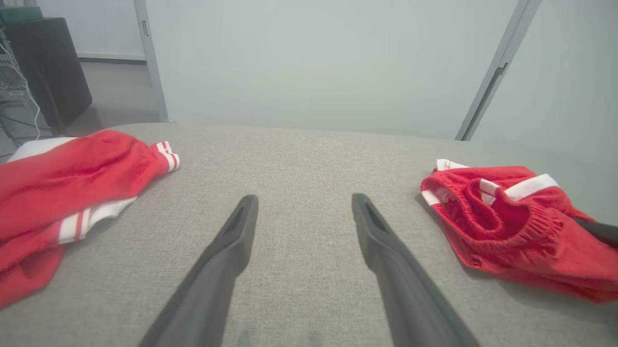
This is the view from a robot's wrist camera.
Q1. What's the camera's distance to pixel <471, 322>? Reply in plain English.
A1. From the viewpoint of this photo, pixel <471, 322> is 17.7 centimetres away.

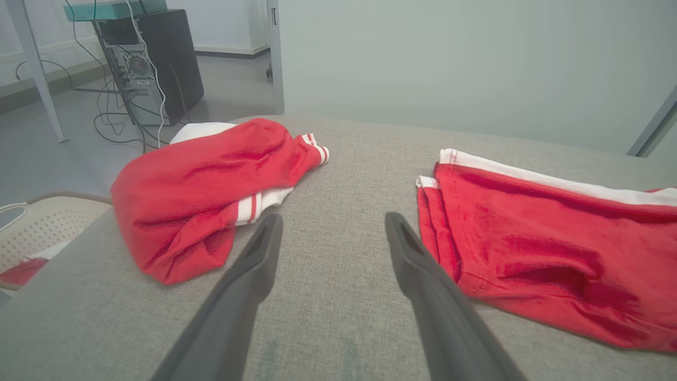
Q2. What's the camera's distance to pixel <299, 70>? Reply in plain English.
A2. From the viewpoint of this photo, pixel <299, 70> is 66.6 centimetres away.

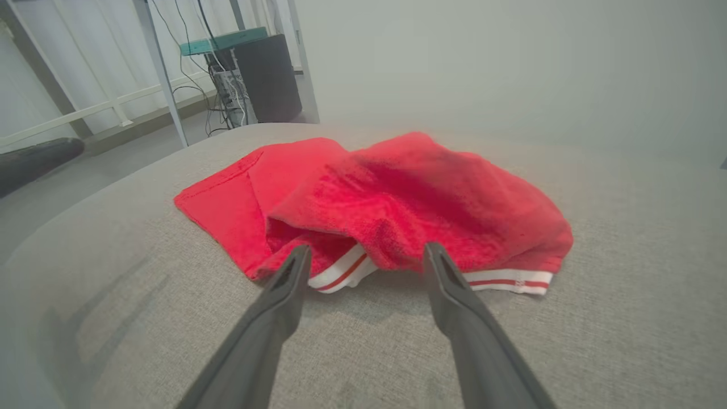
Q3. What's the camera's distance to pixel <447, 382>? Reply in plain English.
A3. From the viewpoint of this photo, pixel <447, 382> is 13.9 centimetres away.

